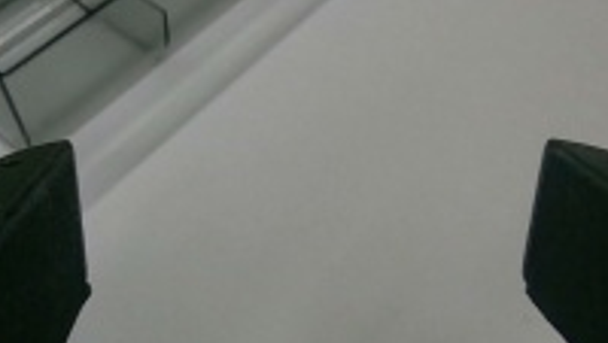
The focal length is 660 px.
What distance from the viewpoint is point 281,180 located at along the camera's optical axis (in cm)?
21.7

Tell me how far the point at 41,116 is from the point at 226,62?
0.238 ft

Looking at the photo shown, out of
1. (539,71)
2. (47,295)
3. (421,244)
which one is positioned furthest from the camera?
(539,71)

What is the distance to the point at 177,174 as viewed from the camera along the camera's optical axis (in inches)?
8.49

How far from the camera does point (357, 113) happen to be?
236 millimetres

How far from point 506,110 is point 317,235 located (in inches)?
3.41

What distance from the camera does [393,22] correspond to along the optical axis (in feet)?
0.867

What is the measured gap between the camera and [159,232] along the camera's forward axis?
0.203m

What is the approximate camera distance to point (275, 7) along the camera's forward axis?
0.872 feet

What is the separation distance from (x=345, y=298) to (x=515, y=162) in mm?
79

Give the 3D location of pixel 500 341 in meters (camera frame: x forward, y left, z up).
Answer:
(0.190, -0.056, -0.049)

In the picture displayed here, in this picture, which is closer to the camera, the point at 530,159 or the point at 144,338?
the point at 144,338

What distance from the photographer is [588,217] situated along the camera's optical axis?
0.095 meters

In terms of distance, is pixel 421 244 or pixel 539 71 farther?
pixel 539 71

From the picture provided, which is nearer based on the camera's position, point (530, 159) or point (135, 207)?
point (135, 207)

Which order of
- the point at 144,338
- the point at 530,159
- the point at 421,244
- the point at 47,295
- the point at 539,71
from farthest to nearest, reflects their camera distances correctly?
the point at 539,71
the point at 530,159
the point at 421,244
the point at 144,338
the point at 47,295

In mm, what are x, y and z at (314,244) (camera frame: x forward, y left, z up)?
(204, -3, -23)

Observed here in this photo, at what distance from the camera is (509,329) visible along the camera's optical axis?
192 millimetres

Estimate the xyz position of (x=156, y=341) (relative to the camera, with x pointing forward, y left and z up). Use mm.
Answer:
(182, 42, -48)

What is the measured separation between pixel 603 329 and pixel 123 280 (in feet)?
0.454

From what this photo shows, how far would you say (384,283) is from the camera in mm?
198

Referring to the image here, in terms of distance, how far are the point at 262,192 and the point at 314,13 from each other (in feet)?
0.287

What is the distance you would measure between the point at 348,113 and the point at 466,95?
44 mm
